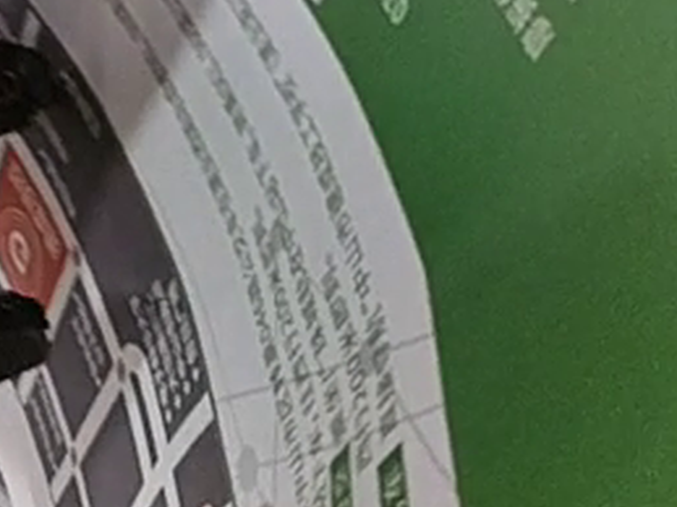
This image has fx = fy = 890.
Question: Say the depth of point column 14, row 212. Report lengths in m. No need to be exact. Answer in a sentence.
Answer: Point column 14, row 212 has a depth from the camera of 0.19 m.

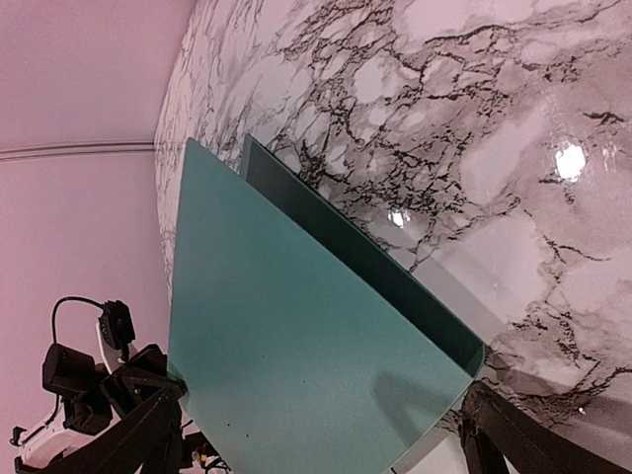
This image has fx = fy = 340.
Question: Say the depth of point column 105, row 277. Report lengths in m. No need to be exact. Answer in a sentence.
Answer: Point column 105, row 277 has a depth from the camera of 0.76 m.

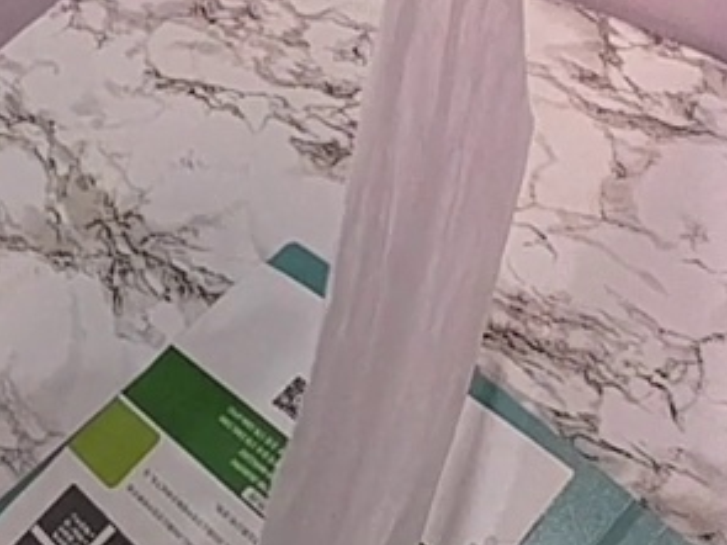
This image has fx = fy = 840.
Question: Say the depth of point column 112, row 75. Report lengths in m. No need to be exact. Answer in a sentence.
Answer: Point column 112, row 75 has a depth from the camera of 0.60 m.

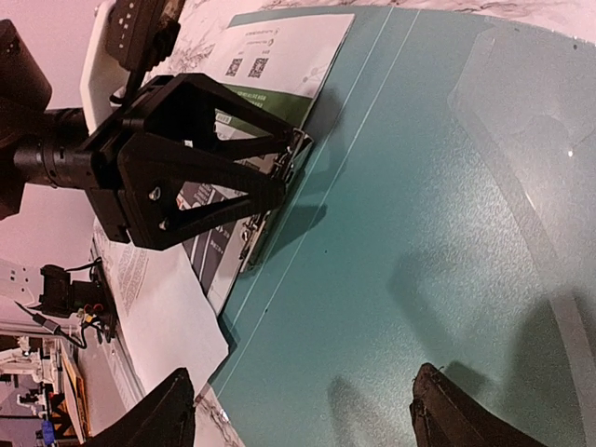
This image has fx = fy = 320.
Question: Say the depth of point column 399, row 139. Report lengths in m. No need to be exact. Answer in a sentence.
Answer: Point column 399, row 139 has a depth from the camera of 0.15 m.

